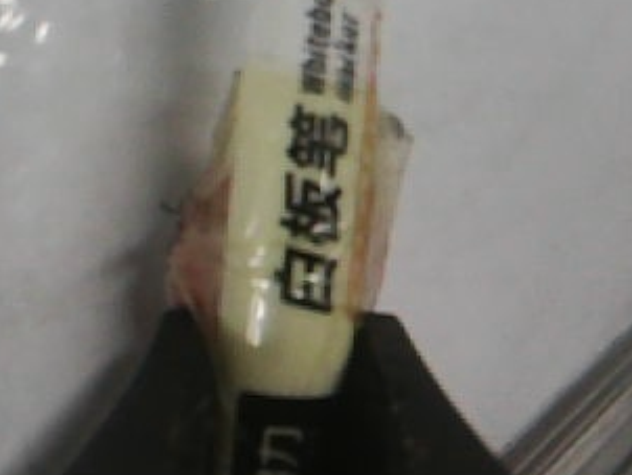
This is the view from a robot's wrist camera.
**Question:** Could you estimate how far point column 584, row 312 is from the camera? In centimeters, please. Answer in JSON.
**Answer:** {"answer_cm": 21.1}

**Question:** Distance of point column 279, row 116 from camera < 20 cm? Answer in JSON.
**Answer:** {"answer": true}

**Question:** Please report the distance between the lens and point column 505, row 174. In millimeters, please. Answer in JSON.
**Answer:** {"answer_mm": 192}

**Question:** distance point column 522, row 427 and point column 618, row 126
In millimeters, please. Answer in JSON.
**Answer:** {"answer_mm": 62}

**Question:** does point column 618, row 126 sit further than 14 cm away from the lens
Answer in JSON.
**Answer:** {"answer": true}

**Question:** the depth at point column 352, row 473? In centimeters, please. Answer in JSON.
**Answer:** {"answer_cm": 10.2}

